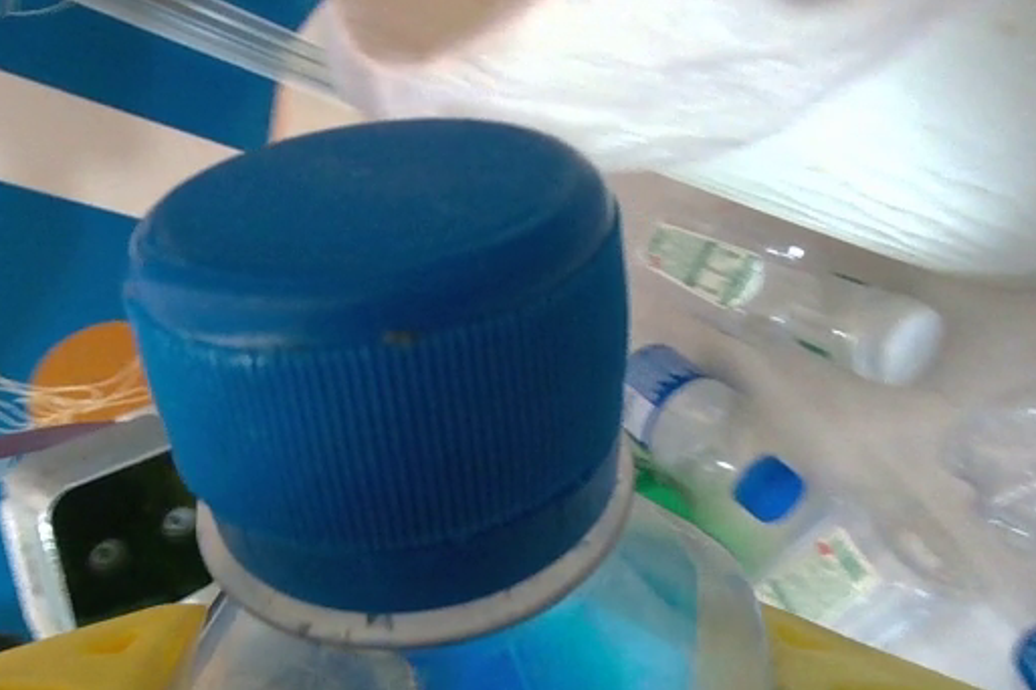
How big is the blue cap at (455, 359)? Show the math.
Physical span: about 3.8 cm
Endpoints: (154, 393), (624, 341)
Span in the image = sqrt((624 - 154)^2 + (393 - 341)^2) = 473 px
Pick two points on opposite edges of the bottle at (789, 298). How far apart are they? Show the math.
Physical span: about 15.2 cm
Endpoints: (647, 250), (938, 348)
Span in the image = sqrt((938 - 647)^2 + (348 - 250)^2) = 307 px
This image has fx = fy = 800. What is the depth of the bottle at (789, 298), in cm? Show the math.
Distance = focal length * physical span / span in the image = 800 * 15.2 / 307 = 39.6 cm
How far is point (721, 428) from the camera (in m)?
0.416
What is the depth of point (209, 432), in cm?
6.0
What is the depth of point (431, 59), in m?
0.195
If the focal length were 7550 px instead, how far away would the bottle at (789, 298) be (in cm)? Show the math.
Distance = focal length * physical span / span in the image = 7550 * 15.2 / 307 = 373.8 cm
